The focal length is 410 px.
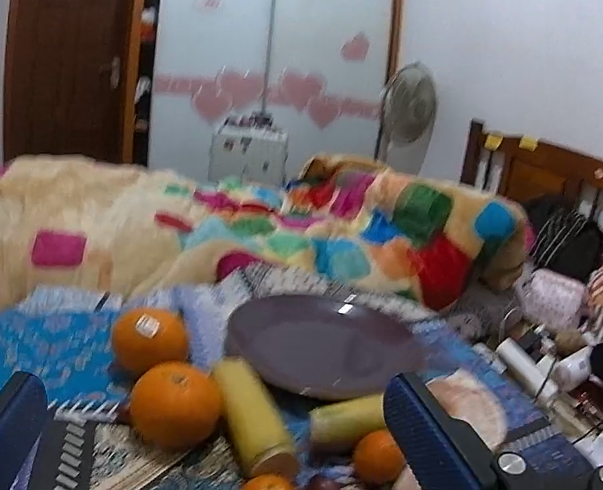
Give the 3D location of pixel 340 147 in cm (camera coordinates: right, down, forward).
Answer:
(24.9, -58.2, 242.6)

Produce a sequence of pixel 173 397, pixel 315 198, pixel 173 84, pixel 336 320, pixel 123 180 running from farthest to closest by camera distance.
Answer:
1. pixel 173 84
2. pixel 315 198
3. pixel 123 180
4. pixel 336 320
5. pixel 173 397

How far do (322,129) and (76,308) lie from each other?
2085 millimetres

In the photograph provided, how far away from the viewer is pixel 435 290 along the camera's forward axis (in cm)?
78.3

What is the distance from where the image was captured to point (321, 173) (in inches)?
52.98

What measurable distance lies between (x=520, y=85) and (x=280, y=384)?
1763mm

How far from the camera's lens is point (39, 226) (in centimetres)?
60.9

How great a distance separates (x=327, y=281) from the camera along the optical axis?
599mm

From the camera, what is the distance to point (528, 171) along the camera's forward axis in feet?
4.896

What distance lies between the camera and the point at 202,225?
28.71 inches

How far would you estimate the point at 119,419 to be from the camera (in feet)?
0.842

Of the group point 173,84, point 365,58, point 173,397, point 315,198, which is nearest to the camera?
point 173,397

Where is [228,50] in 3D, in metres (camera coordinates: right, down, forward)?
(-0.358, -1.066, 2.035)

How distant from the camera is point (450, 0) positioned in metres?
1.844

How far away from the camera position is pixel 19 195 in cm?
65.3

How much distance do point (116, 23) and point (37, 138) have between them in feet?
3.146

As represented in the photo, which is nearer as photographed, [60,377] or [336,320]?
[60,377]

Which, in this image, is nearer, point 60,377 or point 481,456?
point 481,456

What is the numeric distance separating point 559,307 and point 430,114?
4.488ft

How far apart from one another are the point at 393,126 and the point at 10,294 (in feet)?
5.940

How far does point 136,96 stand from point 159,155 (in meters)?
0.357

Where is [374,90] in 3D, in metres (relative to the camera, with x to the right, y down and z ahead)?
(0.483, -0.945, 2.392)

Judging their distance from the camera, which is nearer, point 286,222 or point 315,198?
point 286,222
